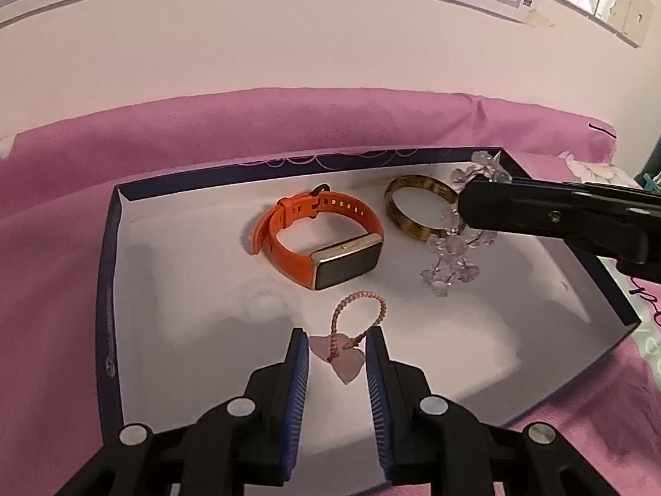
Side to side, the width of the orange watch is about 2.6 in.
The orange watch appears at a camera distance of 7.1 in.
